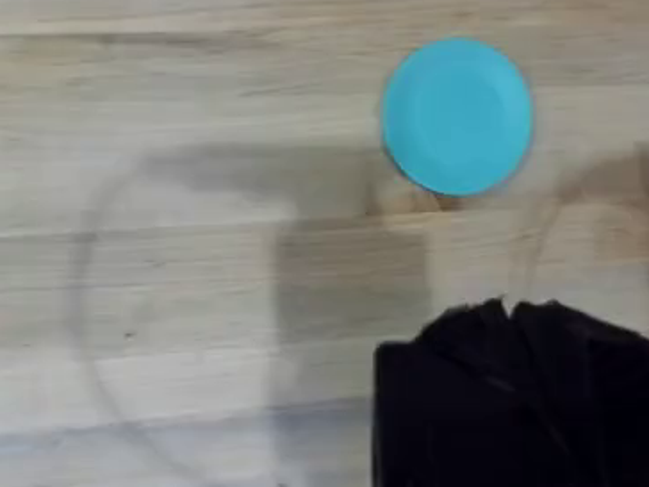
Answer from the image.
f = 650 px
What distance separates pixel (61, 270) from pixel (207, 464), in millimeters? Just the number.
177

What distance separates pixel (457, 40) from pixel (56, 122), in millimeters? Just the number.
293

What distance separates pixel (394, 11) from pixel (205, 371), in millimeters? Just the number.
300

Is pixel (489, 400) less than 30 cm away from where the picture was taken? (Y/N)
Y

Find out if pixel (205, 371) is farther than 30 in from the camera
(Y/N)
N

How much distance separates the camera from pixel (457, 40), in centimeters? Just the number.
48.2

